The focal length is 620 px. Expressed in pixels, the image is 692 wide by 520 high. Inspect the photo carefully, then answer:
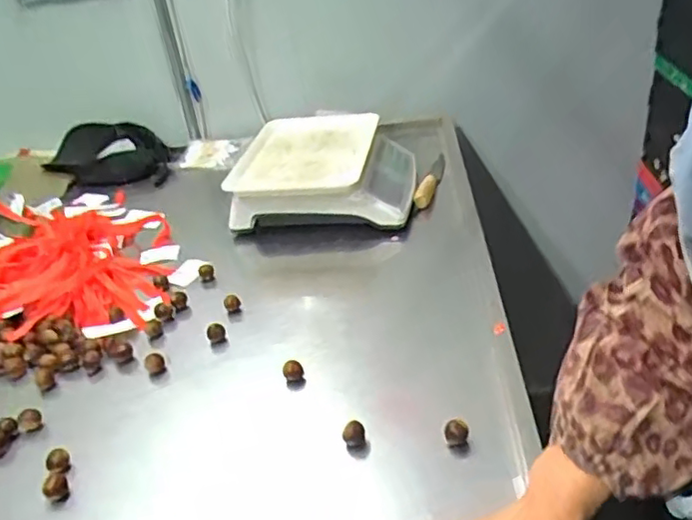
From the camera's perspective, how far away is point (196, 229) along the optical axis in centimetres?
128.1

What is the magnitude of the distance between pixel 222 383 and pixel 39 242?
1.289 feet

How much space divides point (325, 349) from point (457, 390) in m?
0.171

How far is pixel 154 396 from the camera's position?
0.697 metres

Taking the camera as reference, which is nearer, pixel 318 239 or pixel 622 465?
pixel 622 465

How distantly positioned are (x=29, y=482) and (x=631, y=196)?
48.37 inches

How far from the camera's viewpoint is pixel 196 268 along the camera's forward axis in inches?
34.94

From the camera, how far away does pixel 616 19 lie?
4.032 feet

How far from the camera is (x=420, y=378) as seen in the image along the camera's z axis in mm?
668

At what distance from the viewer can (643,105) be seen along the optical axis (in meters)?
1.302

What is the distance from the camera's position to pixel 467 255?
3.710 ft

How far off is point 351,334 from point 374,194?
239 millimetres

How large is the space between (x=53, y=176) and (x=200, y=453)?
778 mm

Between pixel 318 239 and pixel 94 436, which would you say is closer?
pixel 94 436

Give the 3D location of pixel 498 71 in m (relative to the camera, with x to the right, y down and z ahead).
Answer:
(0.289, -0.356, 1.176)

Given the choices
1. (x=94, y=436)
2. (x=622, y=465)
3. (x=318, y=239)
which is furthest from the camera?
(x=318, y=239)

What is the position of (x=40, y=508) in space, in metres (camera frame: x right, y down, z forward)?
(-0.294, 0.239, 0.598)

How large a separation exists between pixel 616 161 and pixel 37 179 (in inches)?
46.47

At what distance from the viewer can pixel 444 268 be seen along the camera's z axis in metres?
1.102

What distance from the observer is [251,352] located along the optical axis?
0.741 meters

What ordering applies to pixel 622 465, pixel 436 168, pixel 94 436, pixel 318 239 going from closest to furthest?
pixel 622 465 < pixel 94 436 < pixel 318 239 < pixel 436 168

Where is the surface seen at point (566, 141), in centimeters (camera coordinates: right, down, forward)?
(45.2, -24.2, 127.2)

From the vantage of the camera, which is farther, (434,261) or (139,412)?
(434,261)
